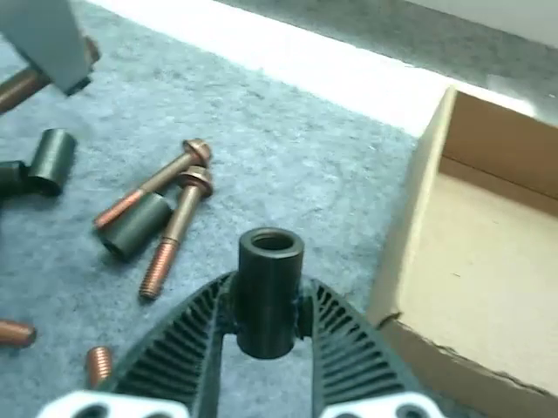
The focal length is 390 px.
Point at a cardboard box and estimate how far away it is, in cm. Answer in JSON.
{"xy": [410, 227], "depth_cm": 16.6}
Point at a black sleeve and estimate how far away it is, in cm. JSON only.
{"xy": [270, 286], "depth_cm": 10.7}
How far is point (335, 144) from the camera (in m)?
0.26
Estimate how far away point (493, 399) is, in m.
0.15
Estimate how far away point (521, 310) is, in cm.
20.6
